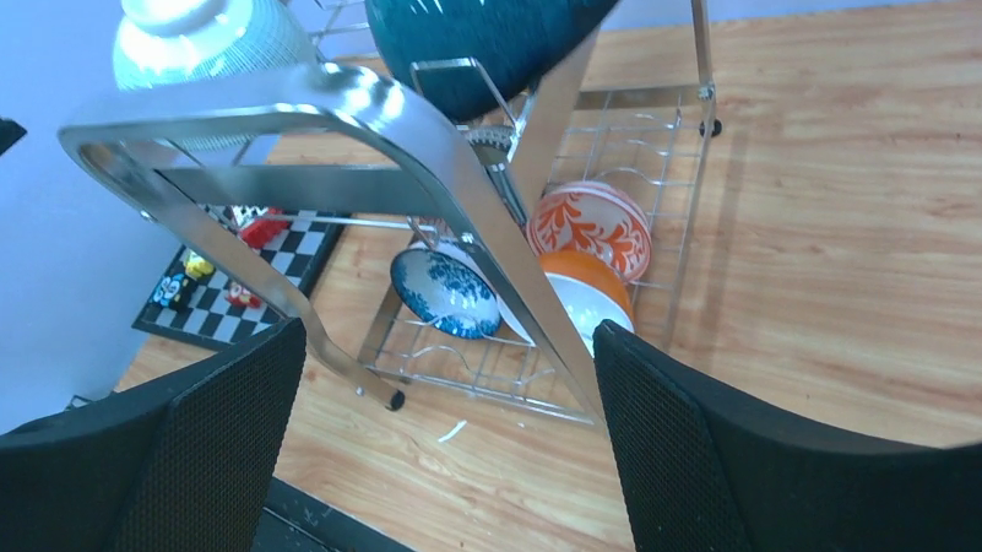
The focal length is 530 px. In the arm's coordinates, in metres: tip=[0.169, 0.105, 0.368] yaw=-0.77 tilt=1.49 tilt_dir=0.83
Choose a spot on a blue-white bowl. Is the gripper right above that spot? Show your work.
Blue-white bowl: at (441, 287)
Where the gripper would land: (638, 526)
Error right in the image ≈ -0.150 m
Error up in the image ≈ 0.226 m
Image right, in the arm's axes = (cos(yaw), sin(yaw)) = (cos(-0.77), sin(-0.77)) = (0.718, -0.696)
Image up, in the arm's axes = (-sin(yaw), cos(yaw)) = (0.696, 0.718)
Move = error right * image right + error up * image up = -0.150 * (0.718, -0.696) + 0.226 * (0.696, 0.718) = (0.050, 0.267) m
New position = tip + move = (0.169, 0.105) + (0.050, 0.267) = (0.219, 0.372) m
Distance to move = sqrt(0.050^2 + 0.267^2) = 0.272 m
Lined up (within 0.02 m)? 0.272 >= 0.02, so no
